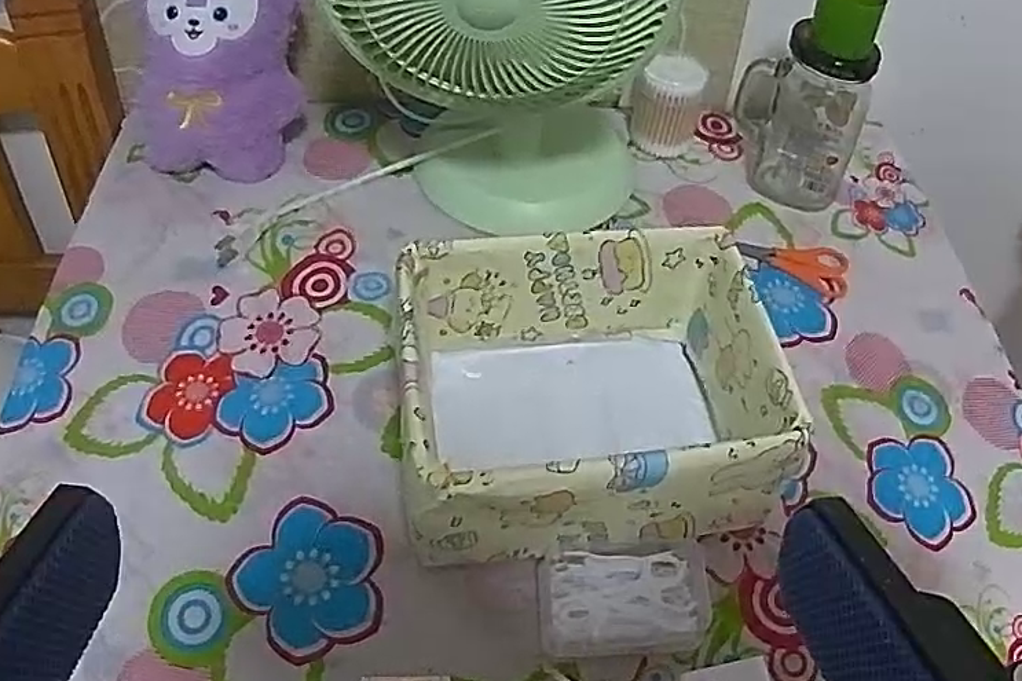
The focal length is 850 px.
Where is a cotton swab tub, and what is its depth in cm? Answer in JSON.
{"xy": [674, 107], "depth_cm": 65.7}
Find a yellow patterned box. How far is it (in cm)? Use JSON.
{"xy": [603, 506], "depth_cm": 39.0}
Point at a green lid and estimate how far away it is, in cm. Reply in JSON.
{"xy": [847, 17], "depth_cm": 53.4}
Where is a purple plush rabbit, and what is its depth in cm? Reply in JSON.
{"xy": [218, 39], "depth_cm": 59.5}
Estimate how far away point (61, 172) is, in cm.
73.6
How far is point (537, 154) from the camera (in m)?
0.650
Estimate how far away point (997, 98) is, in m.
0.737
